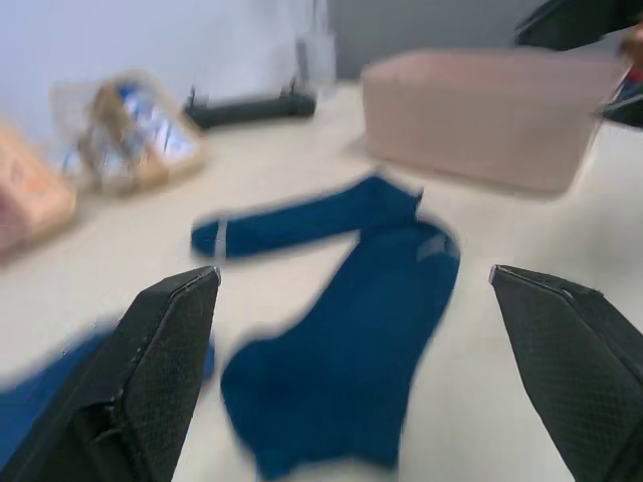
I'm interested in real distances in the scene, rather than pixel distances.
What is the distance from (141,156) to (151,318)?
0.42 metres

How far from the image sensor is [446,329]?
23.6 cm

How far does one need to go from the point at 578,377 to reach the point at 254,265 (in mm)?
258

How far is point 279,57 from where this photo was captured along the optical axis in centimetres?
82.3

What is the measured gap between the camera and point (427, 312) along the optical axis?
9.64 inches

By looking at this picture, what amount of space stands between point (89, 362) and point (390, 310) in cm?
20.1

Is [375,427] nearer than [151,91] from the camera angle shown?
Yes

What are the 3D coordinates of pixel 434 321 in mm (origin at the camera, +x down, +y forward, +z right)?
(49, 240, 70)

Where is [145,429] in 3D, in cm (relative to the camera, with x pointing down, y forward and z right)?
(2.9, 6.1, -2.7)

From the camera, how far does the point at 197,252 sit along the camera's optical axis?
327 mm

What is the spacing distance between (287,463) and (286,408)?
2.6 cm

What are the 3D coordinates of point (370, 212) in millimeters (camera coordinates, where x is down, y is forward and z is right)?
(-24, 346, 44)

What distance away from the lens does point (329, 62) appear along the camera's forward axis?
737 mm

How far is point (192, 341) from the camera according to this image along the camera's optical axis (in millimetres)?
81

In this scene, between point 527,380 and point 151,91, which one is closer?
point 527,380

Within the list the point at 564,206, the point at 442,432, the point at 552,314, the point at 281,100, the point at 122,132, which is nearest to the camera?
the point at 552,314

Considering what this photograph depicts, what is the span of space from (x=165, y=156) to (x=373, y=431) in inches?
14.97

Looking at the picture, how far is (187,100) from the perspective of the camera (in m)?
0.69

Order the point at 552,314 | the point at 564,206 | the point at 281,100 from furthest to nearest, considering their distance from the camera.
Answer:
the point at 281,100
the point at 564,206
the point at 552,314

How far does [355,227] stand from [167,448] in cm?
27.6

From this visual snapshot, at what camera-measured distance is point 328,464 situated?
0.560 feet

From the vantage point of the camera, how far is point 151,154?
444 mm
